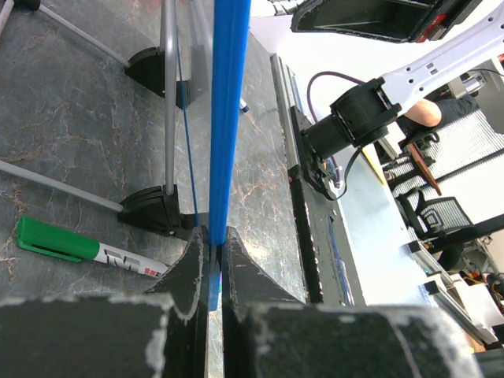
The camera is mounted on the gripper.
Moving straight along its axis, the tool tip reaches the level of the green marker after 0.9 cm.
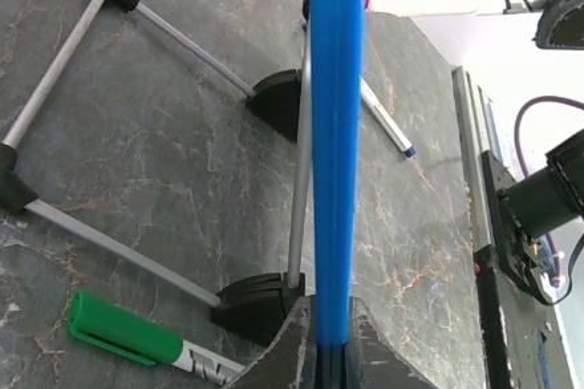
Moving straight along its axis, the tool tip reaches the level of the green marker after 1.9 cm.
